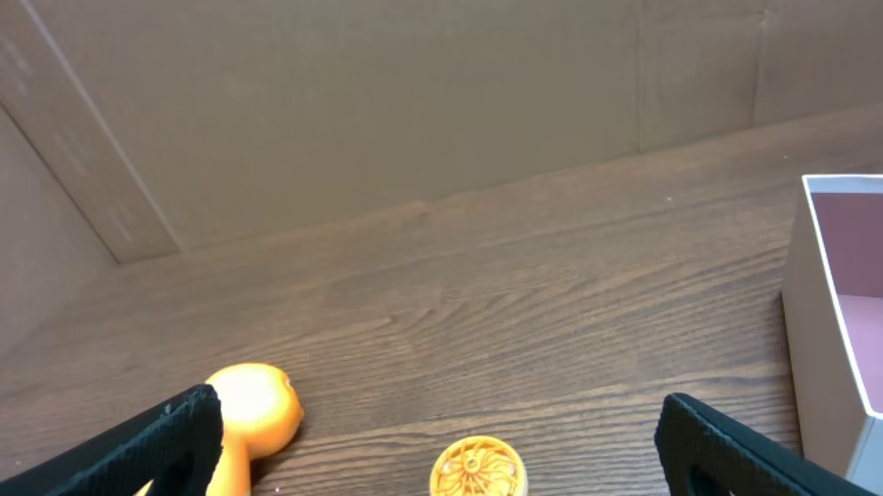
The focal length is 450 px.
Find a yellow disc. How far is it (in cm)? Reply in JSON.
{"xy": [479, 466], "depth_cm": 23.7}
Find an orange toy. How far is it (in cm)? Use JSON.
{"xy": [262, 412], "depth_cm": 27.9}
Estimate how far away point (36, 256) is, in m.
0.568
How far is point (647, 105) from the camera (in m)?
0.559
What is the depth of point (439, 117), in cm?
56.0
